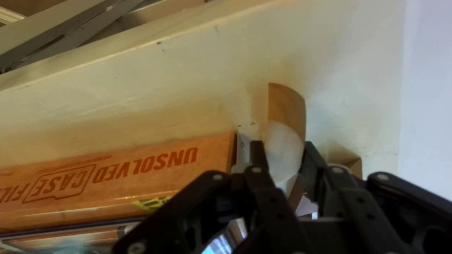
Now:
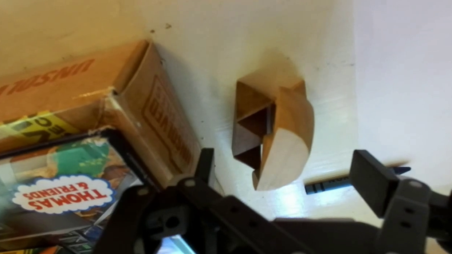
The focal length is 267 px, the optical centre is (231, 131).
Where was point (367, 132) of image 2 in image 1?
hidden
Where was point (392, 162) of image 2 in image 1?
hidden
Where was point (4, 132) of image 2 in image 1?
[137, 207]
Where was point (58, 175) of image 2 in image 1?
hidden
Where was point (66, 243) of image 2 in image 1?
out of view
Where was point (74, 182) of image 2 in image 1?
hidden
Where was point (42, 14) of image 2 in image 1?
[160, 112]
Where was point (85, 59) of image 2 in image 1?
[187, 145]
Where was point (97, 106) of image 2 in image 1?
hidden
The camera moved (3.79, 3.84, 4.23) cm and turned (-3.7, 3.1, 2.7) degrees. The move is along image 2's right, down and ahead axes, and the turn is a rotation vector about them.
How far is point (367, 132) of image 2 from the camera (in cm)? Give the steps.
Same point in image 1: hidden, so can't triangulate
Depth ≈ 19.7 cm
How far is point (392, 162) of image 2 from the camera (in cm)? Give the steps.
Same point in image 1: hidden, so can't triangulate
Depth ≈ 21.8 cm
